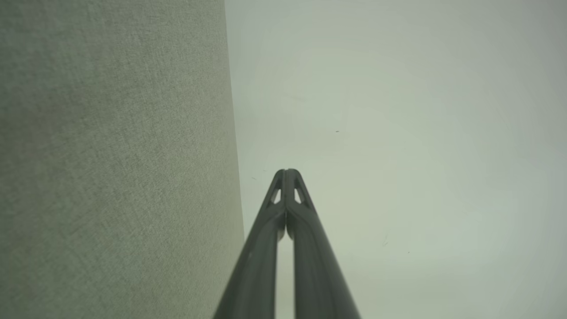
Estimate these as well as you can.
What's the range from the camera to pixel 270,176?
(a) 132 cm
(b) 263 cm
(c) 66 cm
c

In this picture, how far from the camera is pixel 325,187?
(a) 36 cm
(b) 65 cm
b

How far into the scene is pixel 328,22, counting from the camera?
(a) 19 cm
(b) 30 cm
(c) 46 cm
c

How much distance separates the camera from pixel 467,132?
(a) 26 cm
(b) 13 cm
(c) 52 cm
c

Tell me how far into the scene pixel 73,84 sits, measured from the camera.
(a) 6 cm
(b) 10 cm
b

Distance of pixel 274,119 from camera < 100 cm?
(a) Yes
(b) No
a

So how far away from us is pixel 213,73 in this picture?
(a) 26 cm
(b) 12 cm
a

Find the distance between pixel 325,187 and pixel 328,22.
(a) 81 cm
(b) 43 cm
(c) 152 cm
b

